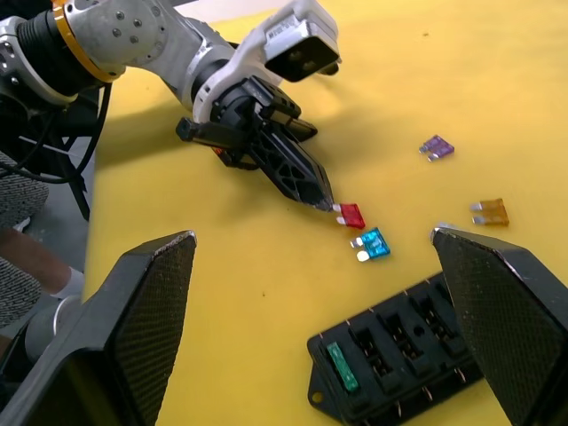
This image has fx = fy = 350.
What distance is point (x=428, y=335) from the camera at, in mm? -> ~164 mm
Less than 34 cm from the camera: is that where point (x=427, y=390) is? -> yes
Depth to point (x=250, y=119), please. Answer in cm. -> ~23.9 cm
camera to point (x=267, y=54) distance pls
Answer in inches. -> ~8.8 in
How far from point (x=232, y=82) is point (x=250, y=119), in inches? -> ~1.1 in
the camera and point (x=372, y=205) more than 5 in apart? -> yes
